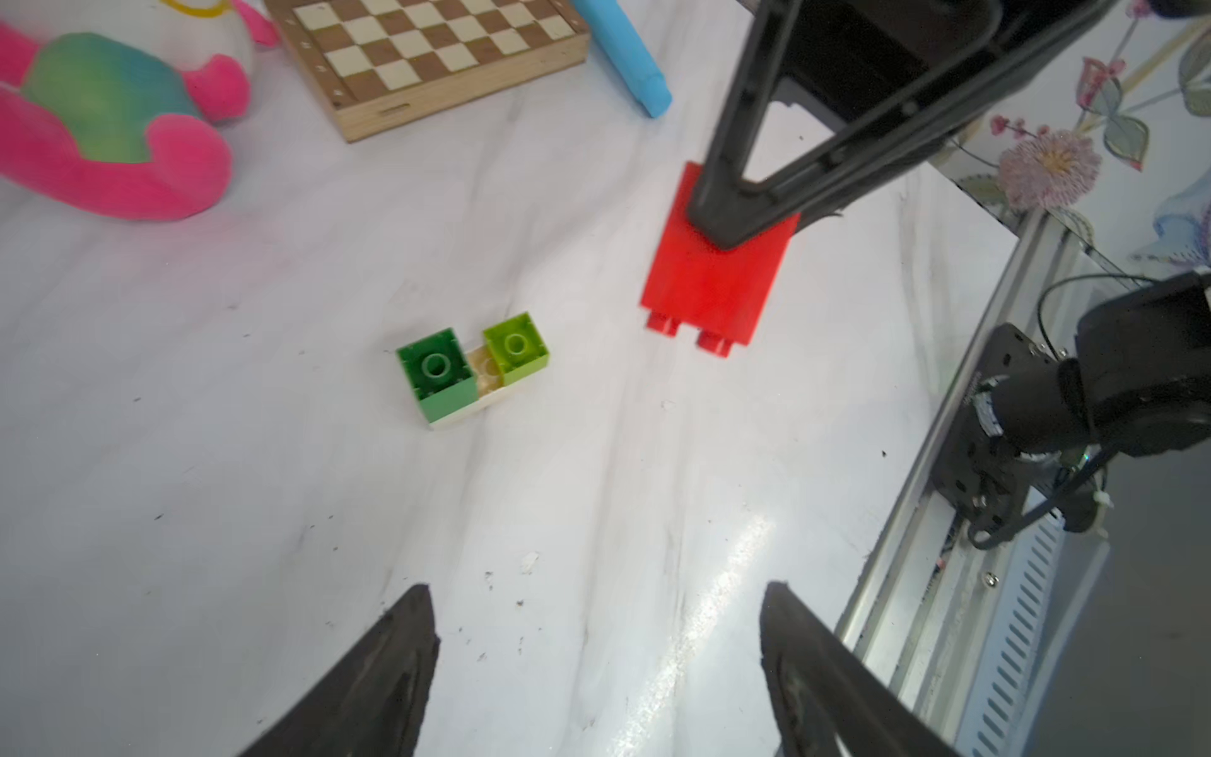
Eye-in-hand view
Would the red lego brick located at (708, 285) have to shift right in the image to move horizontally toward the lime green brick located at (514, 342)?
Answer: No.
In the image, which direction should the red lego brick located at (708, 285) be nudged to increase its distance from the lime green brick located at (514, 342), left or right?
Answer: Right.
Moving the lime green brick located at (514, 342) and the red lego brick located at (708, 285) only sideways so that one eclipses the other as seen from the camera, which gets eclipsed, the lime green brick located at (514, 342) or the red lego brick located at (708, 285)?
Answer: The lime green brick.
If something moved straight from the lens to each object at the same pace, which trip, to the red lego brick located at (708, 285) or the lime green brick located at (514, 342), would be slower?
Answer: The lime green brick.
